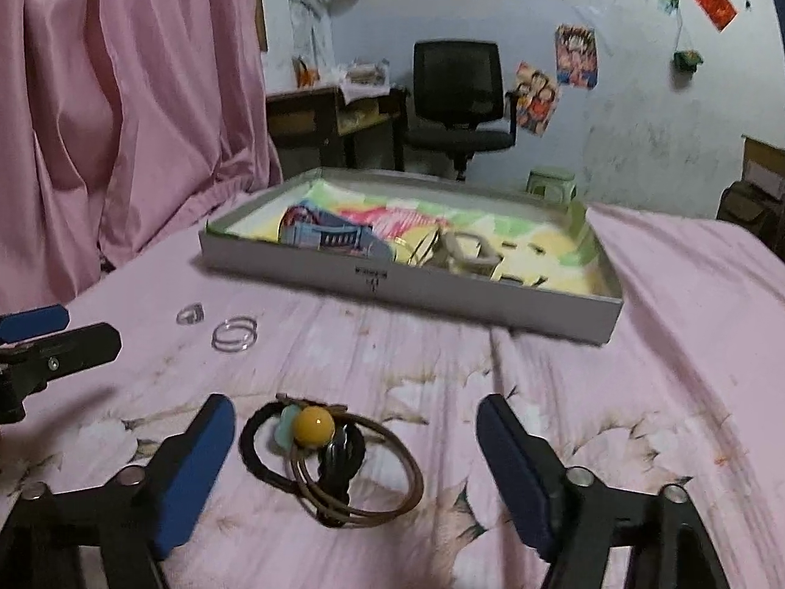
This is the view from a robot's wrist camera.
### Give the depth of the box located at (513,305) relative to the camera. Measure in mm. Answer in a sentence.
The range from the camera to the box located at (513,305) is 225 millimeters.

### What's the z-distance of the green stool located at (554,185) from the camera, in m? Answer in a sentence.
The green stool located at (554,185) appears at a camera distance of 1.597 meters.

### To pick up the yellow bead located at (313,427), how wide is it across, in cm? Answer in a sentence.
To grasp the yellow bead located at (313,427), the gripper must open about 1.8 centimeters.

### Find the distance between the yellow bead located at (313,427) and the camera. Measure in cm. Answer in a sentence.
The yellow bead located at (313,427) lies at roughly 14.8 centimeters from the camera.

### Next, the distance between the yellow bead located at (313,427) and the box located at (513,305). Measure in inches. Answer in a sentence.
The distance of the yellow bead located at (313,427) from the box located at (513,305) is about 5.9 inches.

